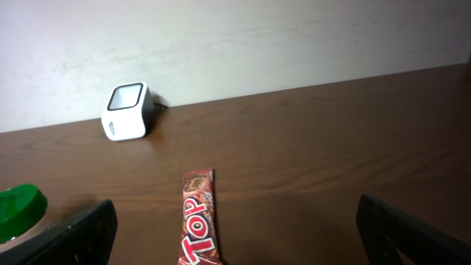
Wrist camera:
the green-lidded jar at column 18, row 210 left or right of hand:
Left
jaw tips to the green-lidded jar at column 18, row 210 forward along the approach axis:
115mm
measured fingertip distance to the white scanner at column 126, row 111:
448mm
